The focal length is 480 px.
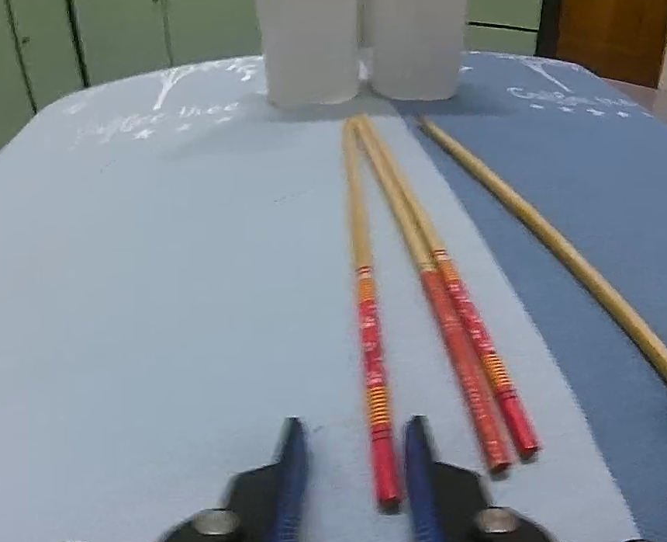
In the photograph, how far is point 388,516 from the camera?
0.354 ft

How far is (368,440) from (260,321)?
59 mm

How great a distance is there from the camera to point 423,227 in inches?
7.72

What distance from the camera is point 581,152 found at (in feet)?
0.874

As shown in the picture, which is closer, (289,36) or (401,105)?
(289,36)

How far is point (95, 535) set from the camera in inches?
4.05

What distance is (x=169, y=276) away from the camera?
0.609ft

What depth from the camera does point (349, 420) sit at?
13.2cm

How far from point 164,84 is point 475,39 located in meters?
1.753

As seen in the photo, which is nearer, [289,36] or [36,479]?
[36,479]

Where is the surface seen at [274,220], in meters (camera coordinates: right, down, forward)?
(-0.027, -0.022, 0.212)

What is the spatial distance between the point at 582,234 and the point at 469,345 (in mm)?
96

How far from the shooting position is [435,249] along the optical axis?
183 millimetres

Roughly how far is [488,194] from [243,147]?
14.3 cm

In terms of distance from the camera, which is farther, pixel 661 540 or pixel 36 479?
pixel 36 479

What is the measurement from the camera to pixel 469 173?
9.51 inches

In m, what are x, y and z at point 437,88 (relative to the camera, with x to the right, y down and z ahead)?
(0.074, -0.135, 0.326)

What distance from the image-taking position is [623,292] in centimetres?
16.8

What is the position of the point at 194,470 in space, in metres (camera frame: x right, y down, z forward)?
(-0.039, 0.055, 0.120)

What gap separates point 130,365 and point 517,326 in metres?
0.134

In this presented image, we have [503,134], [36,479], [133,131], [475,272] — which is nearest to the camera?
[36,479]

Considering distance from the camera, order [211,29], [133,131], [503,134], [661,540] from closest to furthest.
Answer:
[661,540] → [503,134] → [133,131] → [211,29]

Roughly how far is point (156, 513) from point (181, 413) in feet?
0.110
